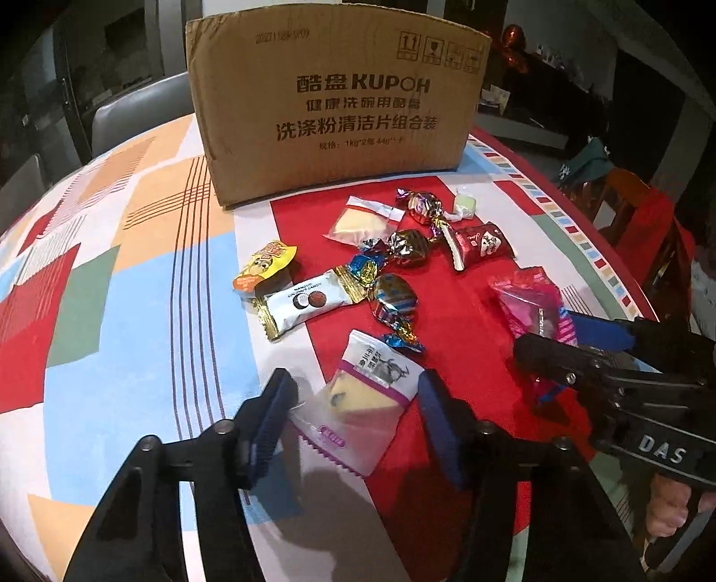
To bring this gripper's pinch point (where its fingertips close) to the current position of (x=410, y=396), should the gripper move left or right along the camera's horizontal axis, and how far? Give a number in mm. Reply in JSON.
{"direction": "right", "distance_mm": 25}

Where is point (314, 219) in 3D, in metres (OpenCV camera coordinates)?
(-0.029, -0.061, 0.190)

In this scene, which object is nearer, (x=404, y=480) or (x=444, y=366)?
(x=404, y=480)

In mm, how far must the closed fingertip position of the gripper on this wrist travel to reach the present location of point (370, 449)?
37

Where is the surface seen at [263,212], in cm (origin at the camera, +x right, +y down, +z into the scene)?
(-6.9, -6.9, 19.2)

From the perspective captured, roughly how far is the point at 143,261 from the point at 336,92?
0.606ft

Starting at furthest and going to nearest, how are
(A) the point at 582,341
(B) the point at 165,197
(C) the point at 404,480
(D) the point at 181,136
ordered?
(D) the point at 181,136
(B) the point at 165,197
(A) the point at 582,341
(C) the point at 404,480

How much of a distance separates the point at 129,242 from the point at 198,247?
83 mm

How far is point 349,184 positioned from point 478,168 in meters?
0.161

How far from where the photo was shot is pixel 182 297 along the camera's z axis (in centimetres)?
14.6

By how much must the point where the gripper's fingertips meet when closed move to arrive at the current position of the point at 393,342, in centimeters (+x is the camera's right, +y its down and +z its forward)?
(1.9, -1.7, 0.0)

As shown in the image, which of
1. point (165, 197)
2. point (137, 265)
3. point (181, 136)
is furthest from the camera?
point (181, 136)

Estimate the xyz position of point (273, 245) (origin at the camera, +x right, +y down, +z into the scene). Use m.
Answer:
(-0.047, -0.034, 0.151)

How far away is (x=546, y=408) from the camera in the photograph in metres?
0.119

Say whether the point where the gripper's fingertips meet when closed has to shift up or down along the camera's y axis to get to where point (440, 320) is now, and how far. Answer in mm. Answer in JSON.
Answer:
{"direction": "up", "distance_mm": 26}

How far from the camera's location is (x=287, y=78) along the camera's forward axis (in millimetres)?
125

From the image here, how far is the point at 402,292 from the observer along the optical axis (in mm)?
137

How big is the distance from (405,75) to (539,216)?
18.7 centimetres

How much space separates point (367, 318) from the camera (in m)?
0.146

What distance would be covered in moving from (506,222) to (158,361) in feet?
0.911

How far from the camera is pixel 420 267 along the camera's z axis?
169 millimetres

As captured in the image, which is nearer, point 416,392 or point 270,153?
point 416,392

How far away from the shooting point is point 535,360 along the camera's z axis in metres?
0.109

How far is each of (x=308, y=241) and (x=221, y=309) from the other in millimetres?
72

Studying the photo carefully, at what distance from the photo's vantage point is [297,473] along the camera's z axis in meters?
0.101

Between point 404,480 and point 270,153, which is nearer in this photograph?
point 404,480

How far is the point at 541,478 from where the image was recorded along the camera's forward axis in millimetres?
55
